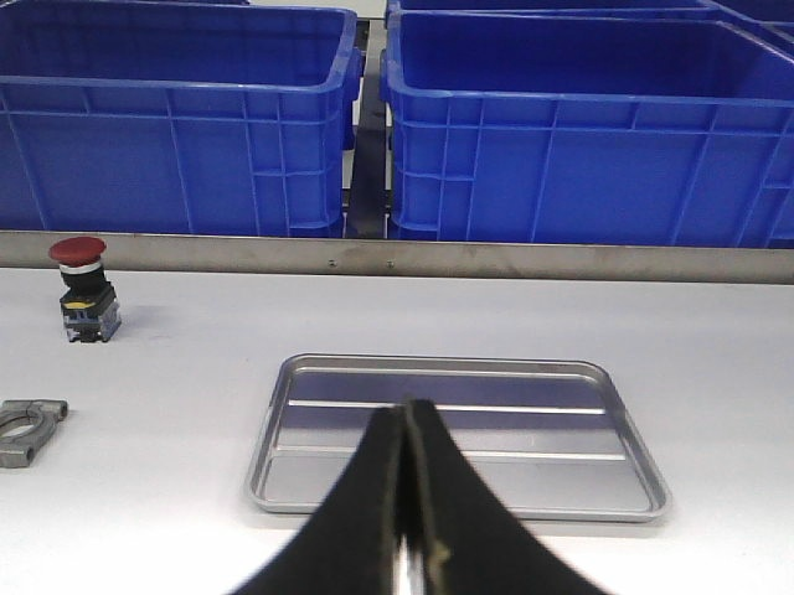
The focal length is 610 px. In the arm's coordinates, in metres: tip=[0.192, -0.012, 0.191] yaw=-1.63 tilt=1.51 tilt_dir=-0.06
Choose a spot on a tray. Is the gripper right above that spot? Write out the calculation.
Tray: at (546, 481)
Going straight down, the gripper lands: below the image
Offset right in the image ≈ 0.090 m
Offset up in the image ≈ 0.187 m
Image right, in the arm's axes = (cos(yaw), sin(yaw)) = (cos(-1.63), sin(-1.63)) = (-0.059, -0.998)
Image up, in the arm's axes = (-sin(yaw), cos(yaw)) = (0.998, -0.059)
Move = offset right * image right + offset up * image up = 0.090 * (-0.059, -0.998) + 0.187 * (0.998, -0.059) = (0.181, -0.101) m
Goal = tip + move = (0.192, -0.012) + (0.181, -0.101) = (0.373, -0.113) m
Distance to move = sqrt(0.181^2 + (-0.101)^2) = 0.207 m
Lined up (within 0.02 m)? 0.207 >= 0.02, so no
